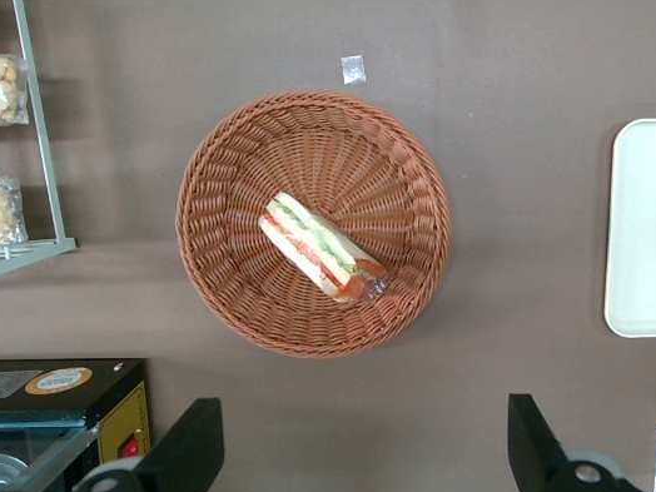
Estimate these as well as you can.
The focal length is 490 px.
Input: Down or up: in the picture, where is the sandwich @ (332,261) compared with the round reddish-brown wicker basket @ (326,148)?
Output: down
Input: Sideways direction to move the gripper toward the round reddish-brown wicker basket @ (326,148)?
Output: left
Input: Horizontally in the image, which side of the gripper is the sandwich @ (332,261) on?
Output: left
